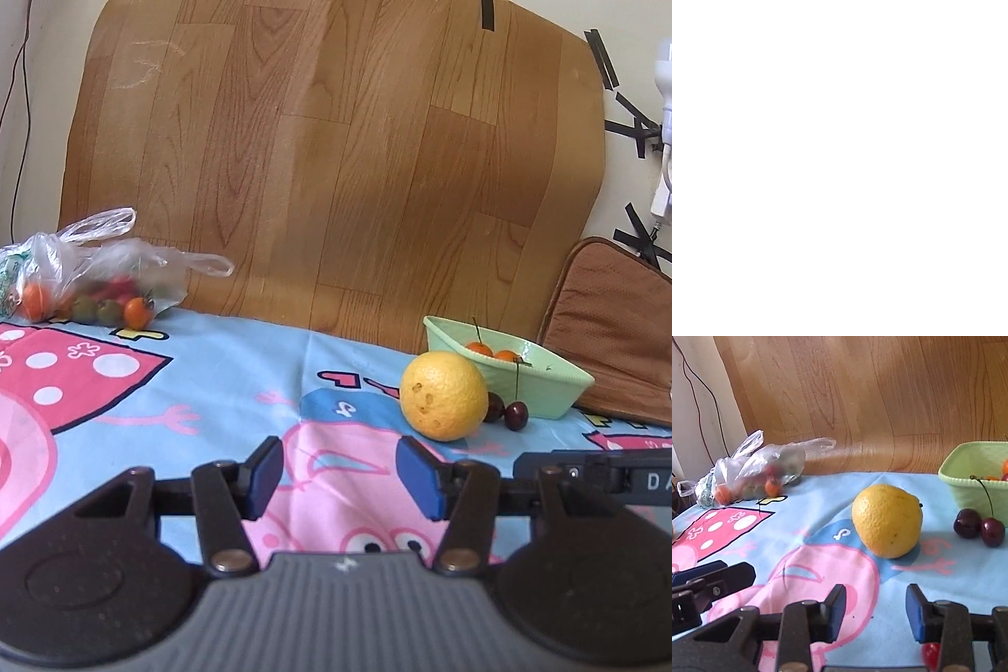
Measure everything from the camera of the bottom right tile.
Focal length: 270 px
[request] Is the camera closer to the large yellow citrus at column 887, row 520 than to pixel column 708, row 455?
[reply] yes
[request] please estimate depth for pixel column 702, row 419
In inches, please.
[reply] Its depth is about 28.6in.
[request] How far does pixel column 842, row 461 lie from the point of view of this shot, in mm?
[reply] Its depth is about 536mm.
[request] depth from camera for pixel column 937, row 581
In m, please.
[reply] The depth is 0.201m.
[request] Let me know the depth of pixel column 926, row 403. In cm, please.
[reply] 41.3cm.
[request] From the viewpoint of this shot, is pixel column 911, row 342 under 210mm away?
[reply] no
